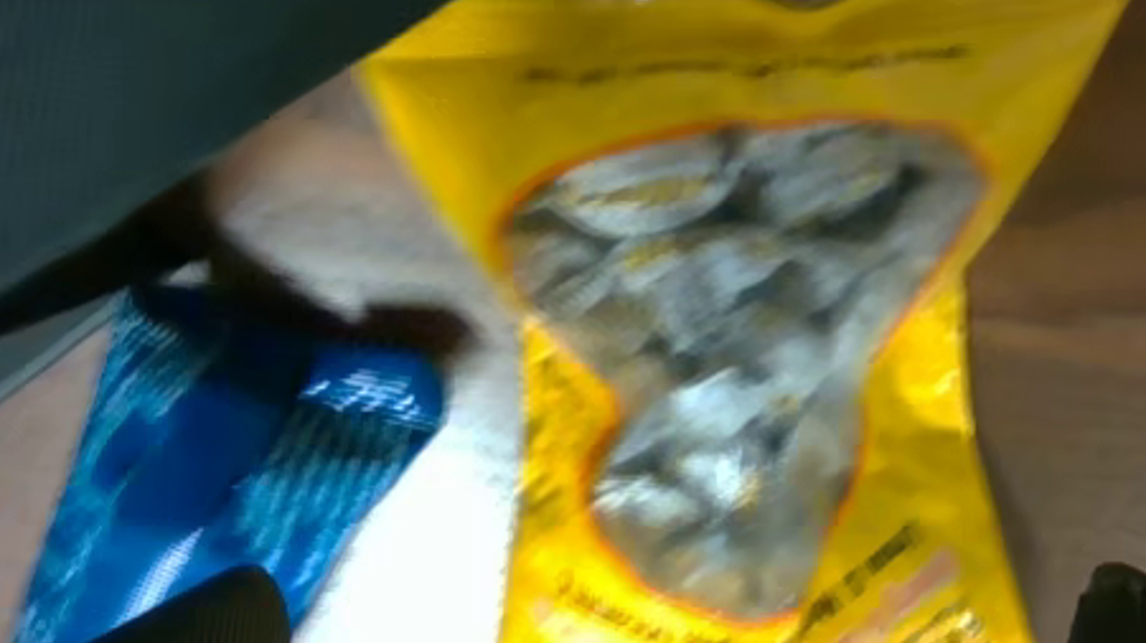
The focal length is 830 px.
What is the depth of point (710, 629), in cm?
14.7
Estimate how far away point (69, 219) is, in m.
0.086
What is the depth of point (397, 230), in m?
0.152
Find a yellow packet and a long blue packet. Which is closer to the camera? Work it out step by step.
Yellow packet: pixel (722, 163), depth ≈ 11.7 cm
Long blue packet: pixel (260, 423), depth ≈ 14.0 cm
Compare the depths: 11.7 < 14.0
Answer: yellow packet
